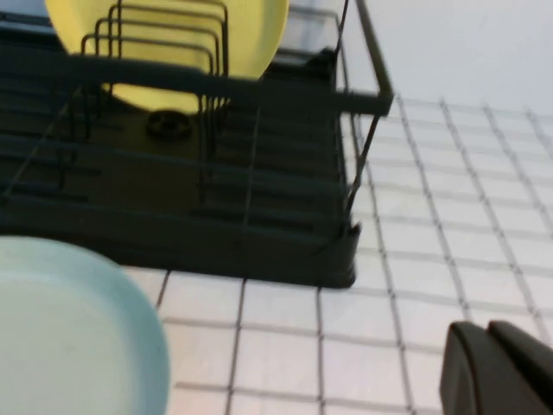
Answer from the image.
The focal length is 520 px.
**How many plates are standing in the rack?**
There is one plate standing in the rack.

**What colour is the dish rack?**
The dish rack is black.

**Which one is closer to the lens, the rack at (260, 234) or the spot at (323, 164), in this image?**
The rack at (260, 234).

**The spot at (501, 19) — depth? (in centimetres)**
53.4 cm.

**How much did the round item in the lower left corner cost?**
The photo doesn't show its price, so I can't tell what it cost.

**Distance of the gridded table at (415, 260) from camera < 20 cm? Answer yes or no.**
No.

